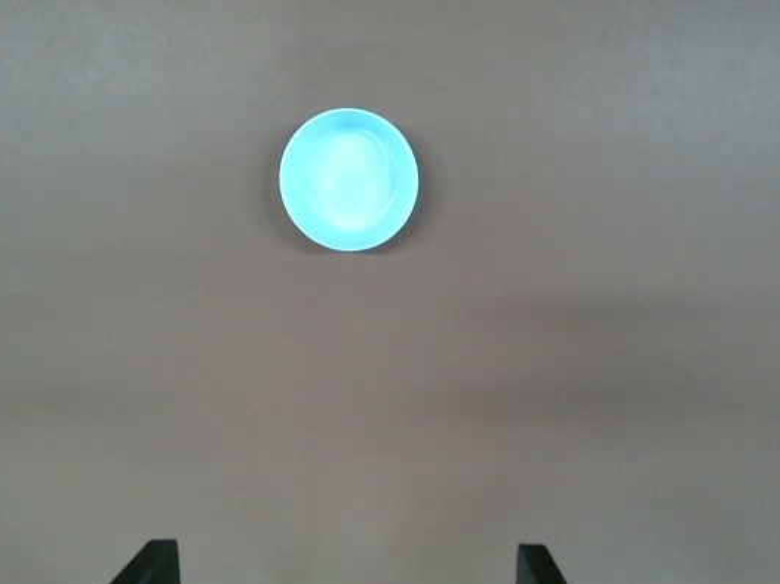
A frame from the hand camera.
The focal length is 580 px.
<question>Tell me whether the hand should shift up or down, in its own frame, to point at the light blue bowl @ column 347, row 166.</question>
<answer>Up</answer>
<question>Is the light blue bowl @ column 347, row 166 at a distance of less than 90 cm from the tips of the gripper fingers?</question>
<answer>Yes</answer>
